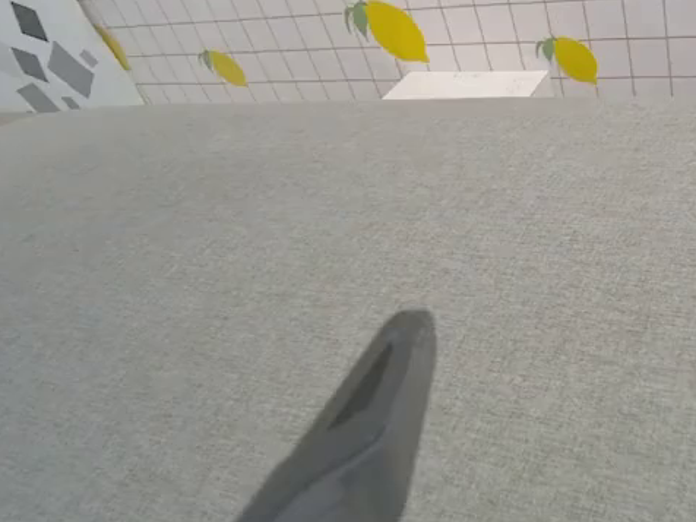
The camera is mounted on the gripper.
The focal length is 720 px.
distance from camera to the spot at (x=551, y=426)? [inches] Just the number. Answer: 7.8
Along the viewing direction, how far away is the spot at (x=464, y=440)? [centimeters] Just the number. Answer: 20.8
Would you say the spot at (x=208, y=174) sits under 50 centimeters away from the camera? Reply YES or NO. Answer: YES
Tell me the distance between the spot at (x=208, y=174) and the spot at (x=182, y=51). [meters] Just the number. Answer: 0.943
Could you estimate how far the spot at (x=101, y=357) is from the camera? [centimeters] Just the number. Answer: 30.9
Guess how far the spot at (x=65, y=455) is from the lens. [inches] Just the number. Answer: 10.7
